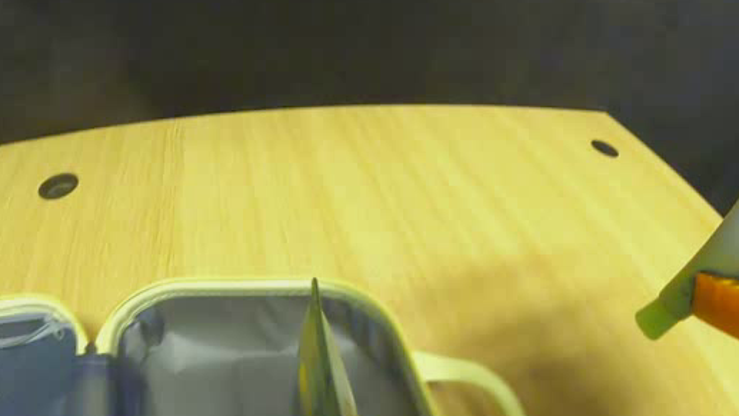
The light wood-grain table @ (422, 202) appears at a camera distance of 53.2 cm.
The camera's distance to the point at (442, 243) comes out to 47.9 cm.
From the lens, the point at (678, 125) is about 87.9 cm away.
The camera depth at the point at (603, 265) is 47.6 cm.
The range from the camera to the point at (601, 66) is 72.9 cm.
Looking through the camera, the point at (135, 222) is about 46.8 cm away.
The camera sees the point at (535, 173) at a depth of 62.2 cm.
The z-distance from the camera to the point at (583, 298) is 43.3 cm.
